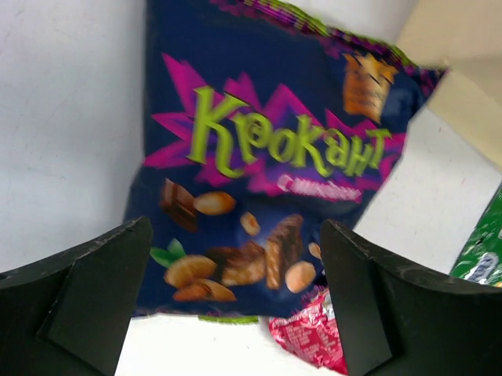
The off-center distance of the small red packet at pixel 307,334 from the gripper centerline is 6 centimeters to the right.
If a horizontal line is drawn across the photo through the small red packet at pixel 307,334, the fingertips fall above it.
